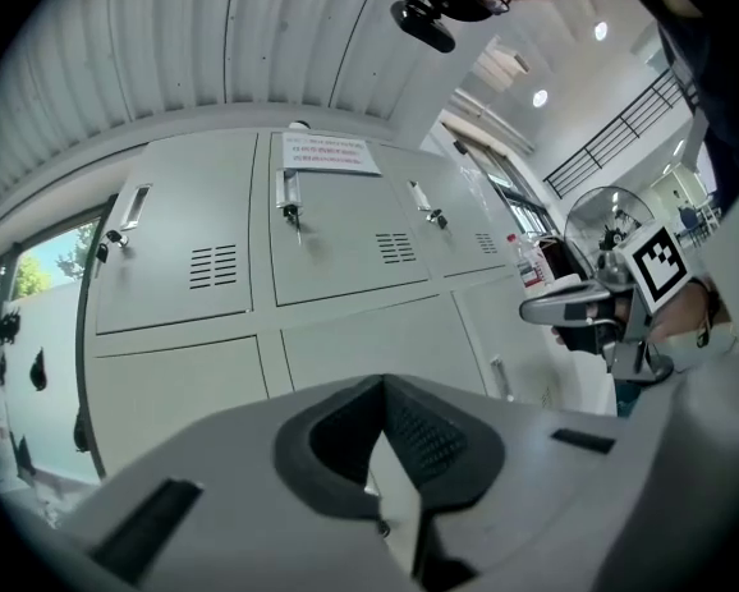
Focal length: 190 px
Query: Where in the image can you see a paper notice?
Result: x=330, y=152
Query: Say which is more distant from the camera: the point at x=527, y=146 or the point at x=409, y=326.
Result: The point at x=527, y=146
